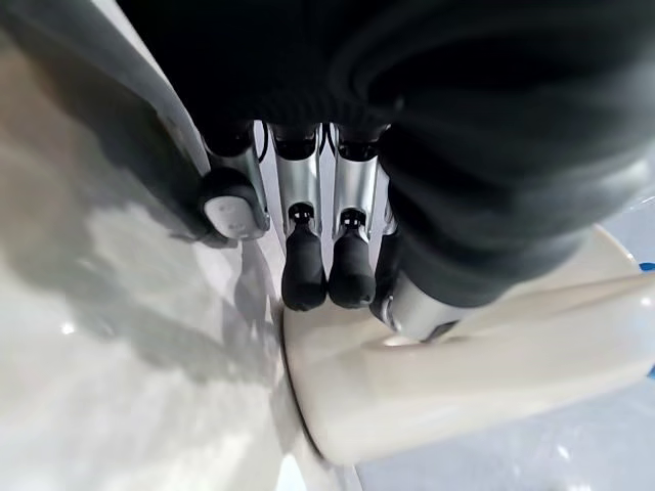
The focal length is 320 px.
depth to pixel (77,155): 5.9 centimeters.
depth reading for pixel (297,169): 12.7 centimeters.
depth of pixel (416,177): 6.4 centimeters.
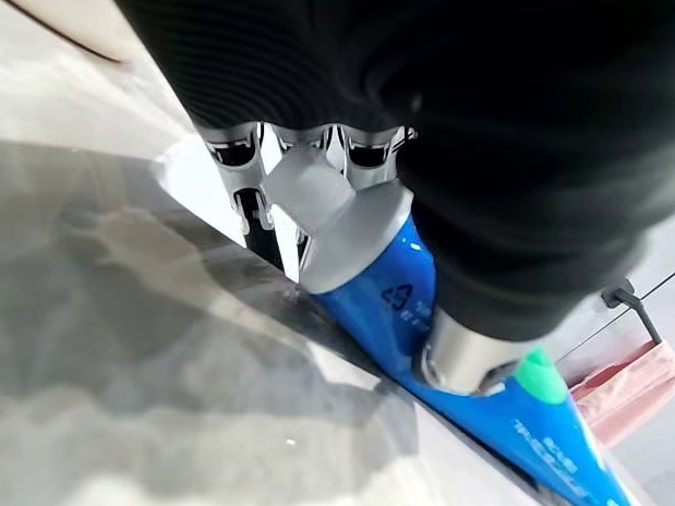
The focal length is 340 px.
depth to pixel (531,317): 8.3 centimeters.
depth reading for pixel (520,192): 5.6 centimeters.
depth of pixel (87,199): 10.4 centimeters.
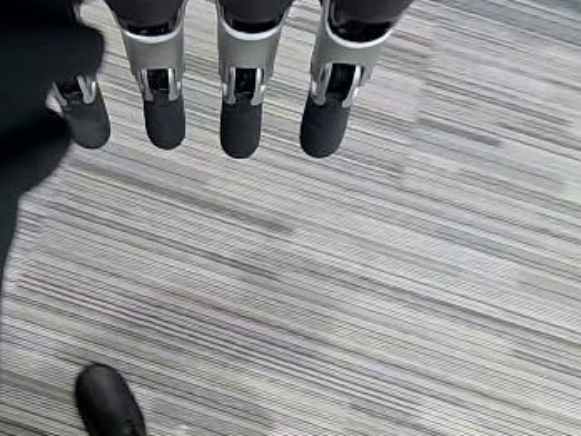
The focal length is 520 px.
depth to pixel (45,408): 57.8 centimeters.
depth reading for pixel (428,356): 69.7 centimeters.
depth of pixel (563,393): 71.5 centimeters.
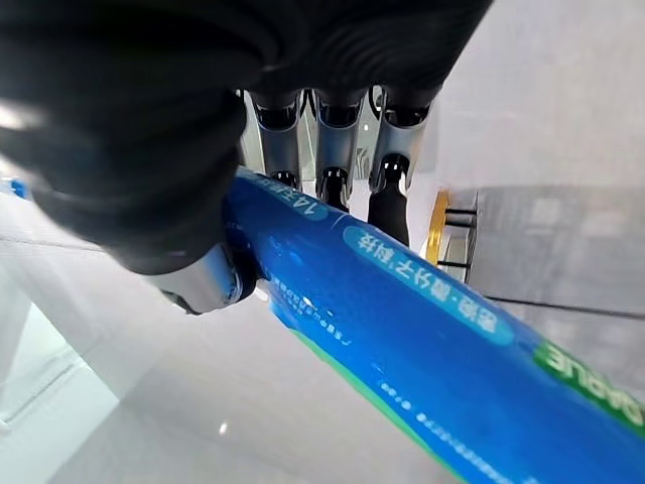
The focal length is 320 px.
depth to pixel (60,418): 161.5 centimeters.
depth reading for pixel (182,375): 114.1 centimeters.
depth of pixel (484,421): 8.0 centimeters.
